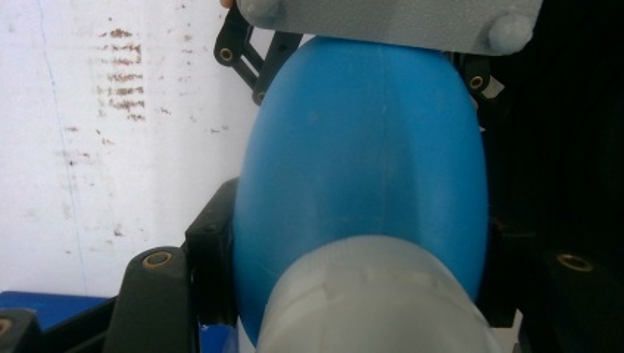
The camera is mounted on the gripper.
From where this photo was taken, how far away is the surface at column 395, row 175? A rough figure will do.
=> 7 centimetres
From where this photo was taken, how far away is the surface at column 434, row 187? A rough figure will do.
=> 7 centimetres
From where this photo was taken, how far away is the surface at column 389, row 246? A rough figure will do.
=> 6 centimetres
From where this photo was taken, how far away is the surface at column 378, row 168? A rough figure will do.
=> 7 centimetres
